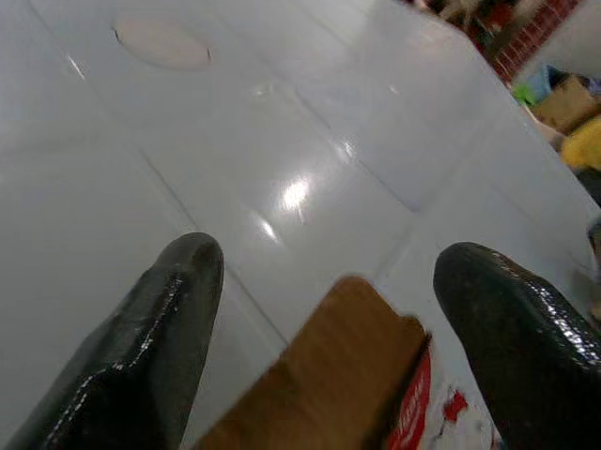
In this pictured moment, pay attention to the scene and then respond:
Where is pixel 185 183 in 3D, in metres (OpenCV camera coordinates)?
(-0.047, -0.017, 0.151)

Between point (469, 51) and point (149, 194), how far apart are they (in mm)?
543

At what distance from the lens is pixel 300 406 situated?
0.103 m

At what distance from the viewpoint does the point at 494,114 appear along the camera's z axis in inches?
15.14

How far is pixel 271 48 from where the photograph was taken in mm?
264

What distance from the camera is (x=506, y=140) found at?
0.350 m

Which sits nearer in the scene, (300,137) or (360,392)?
(360,392)

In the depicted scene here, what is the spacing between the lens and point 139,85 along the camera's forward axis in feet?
0.577

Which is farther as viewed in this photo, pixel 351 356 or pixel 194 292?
pixel 351 356

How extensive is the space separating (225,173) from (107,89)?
6.4 centimetres

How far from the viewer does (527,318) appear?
0.226 feet

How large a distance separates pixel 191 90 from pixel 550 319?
0.591 feet

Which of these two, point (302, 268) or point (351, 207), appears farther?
point (351, 207)

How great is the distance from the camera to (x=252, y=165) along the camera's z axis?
174 millimetres

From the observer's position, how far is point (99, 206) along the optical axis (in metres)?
0.128

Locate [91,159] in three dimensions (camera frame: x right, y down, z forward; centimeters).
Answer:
(-7.7, -2.4, 13.8)

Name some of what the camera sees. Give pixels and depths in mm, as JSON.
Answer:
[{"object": "brown card", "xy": [329, 376], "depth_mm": 113}]
